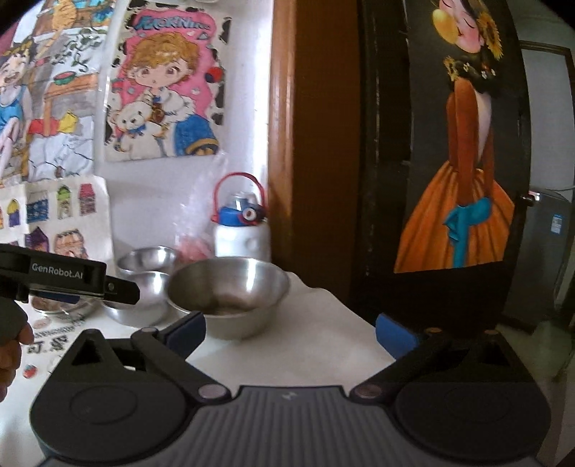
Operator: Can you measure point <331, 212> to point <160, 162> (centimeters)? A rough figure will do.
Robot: 40
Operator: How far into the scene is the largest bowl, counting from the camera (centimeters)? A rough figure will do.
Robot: 41
